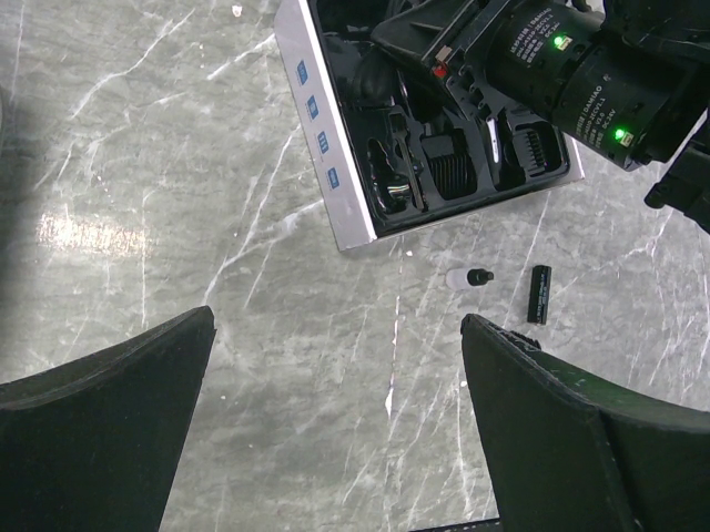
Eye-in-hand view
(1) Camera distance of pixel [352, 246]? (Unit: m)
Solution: 0.356
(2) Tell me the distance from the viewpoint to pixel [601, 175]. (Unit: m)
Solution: 0.566
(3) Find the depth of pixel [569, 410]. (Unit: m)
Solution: 0.075
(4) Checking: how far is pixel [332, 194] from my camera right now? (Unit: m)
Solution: 0.363
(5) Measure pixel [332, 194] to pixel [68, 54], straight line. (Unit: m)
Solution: 0.212
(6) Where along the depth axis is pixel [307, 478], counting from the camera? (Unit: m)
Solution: 0.354
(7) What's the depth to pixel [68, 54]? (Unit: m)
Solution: 0.301
